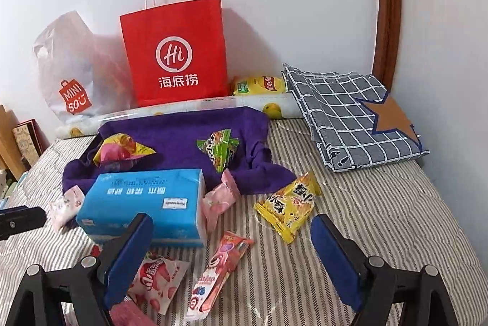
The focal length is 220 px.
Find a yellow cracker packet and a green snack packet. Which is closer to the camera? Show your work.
Yellow cracker packet: at (288, 209), depth: about 24.8 cm
Green snack packet: at (220, 147), depth: about 33.0 cm
Comparison: 24.8 < 33.0
Closer to the camera: yellow cracker packet
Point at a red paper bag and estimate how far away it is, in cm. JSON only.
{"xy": [175, 44], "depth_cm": 42.3}
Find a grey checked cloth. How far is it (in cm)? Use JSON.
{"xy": [341, 126], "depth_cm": 37.6}
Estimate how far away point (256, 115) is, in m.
0.438
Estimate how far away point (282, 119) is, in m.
0.484
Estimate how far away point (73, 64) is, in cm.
38.3
